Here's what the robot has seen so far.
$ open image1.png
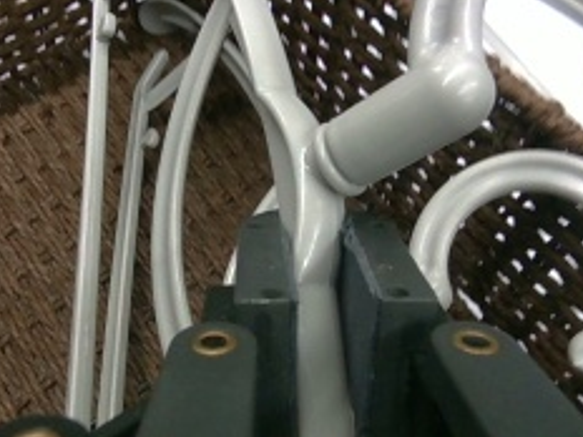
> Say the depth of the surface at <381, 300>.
Maybe 0.078 m.
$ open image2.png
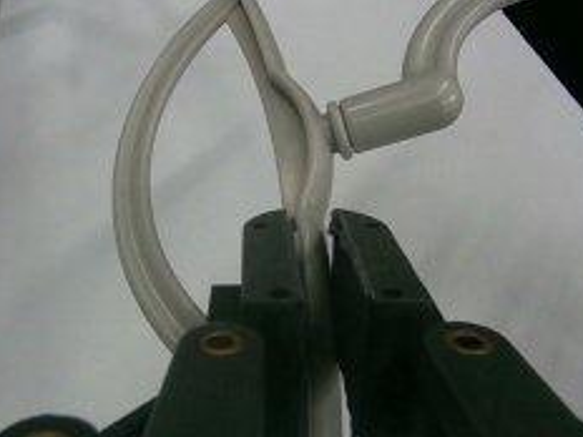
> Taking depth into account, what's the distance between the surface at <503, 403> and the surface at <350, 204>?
~0.225 m
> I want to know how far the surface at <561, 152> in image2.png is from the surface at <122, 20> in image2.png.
That's roughly 0.340 m.
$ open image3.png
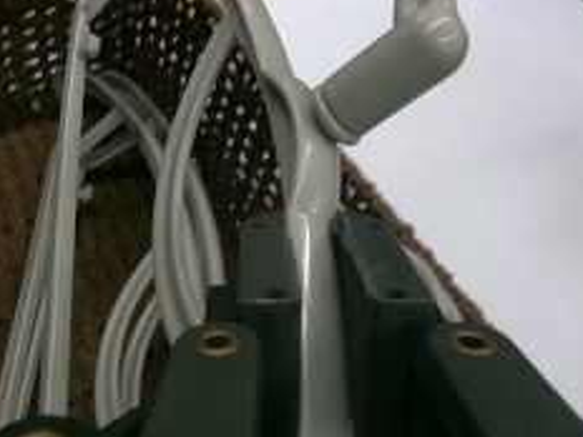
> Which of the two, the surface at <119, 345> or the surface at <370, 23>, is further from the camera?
the surface at <370, 23>
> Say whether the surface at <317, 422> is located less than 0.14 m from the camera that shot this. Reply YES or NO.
YES
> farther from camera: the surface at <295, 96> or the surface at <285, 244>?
The surface at <295, 96> is farther.
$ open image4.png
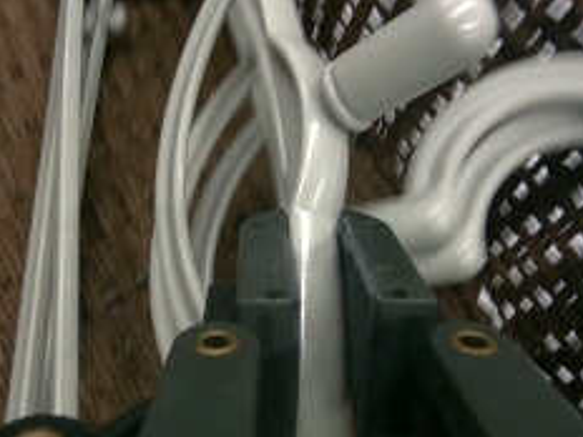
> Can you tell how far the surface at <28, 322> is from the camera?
It's about 0.175 m away.
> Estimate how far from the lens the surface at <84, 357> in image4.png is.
Around 0.181 m.
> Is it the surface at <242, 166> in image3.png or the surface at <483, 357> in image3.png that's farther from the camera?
The surface at <242, 166> in image3.png.
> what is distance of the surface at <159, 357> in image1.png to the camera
It's 0.227 m away.
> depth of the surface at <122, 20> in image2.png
0.243 m or so.
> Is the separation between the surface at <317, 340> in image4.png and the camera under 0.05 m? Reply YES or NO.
NO
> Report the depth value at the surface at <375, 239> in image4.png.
Its depth is about 0.088 m.
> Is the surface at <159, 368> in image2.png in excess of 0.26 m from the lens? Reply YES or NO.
NO
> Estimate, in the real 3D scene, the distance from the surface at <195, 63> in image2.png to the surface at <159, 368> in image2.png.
0.142 m
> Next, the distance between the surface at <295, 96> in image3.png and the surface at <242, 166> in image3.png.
0.170 m or so.
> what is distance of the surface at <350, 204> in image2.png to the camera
I'd say 0.278 m.
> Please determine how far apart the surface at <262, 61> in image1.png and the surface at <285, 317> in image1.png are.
Just about 0.077 m.
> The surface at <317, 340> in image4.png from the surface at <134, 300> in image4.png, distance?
They're about 0.117 m apart.
